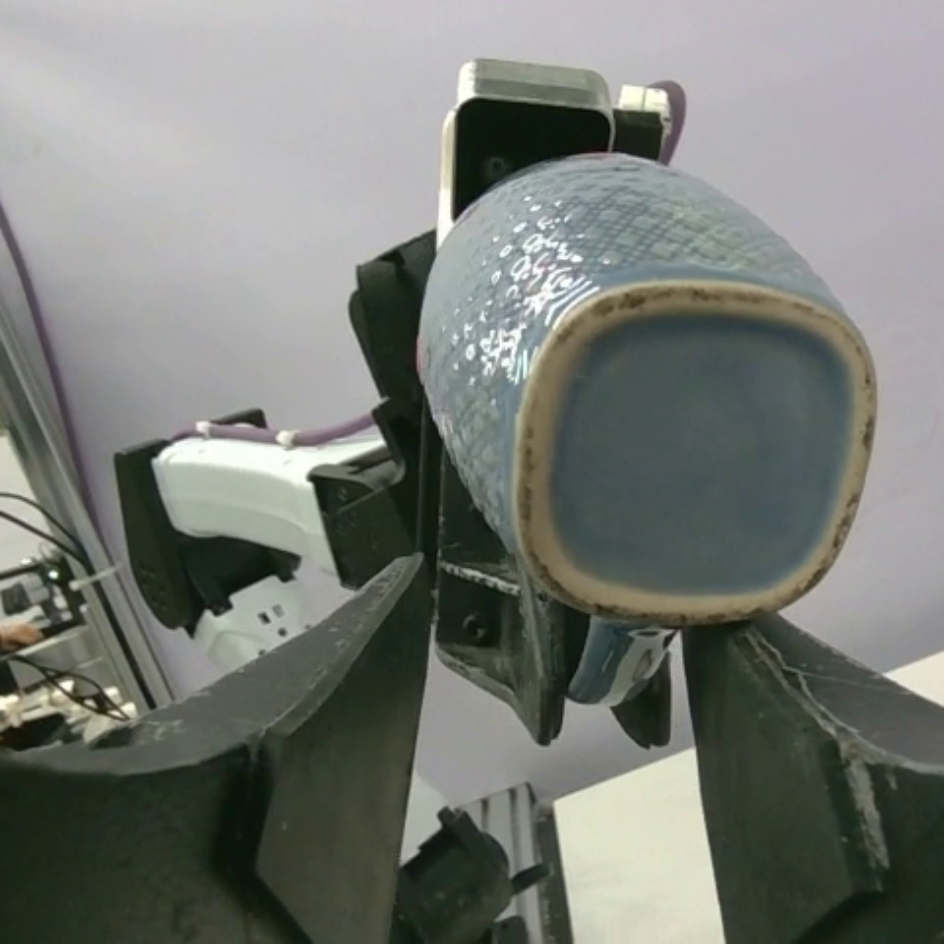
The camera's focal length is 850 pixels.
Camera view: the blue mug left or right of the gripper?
right
